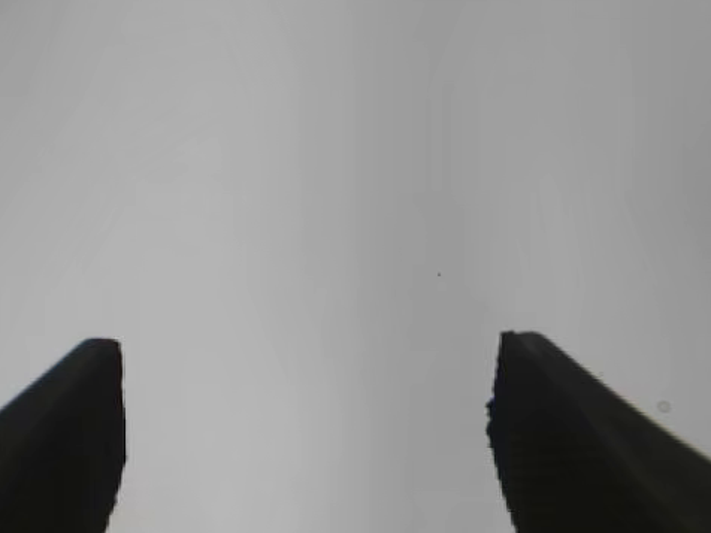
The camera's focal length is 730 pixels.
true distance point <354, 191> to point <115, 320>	13.8 centimeters
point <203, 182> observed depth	37.3 centimeters
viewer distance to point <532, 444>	10.5 centimeters
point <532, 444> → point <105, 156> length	31.9 centimeters
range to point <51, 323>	36.7 centimeters
